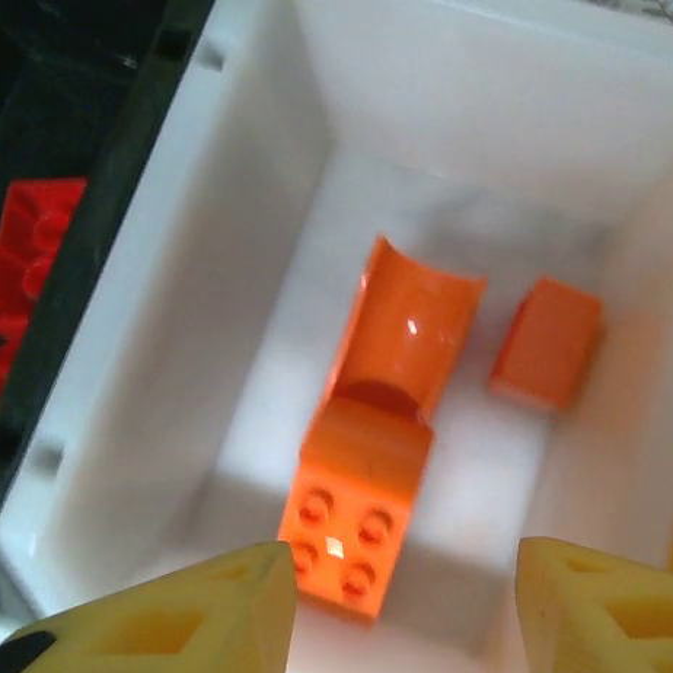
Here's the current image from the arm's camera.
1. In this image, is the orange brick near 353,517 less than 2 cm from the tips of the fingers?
No.
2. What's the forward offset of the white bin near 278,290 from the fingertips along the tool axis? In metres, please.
~0.108 m.
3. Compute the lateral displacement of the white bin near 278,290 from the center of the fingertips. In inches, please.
1.6 in left.
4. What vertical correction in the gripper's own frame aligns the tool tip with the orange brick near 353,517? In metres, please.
0.029 m down.
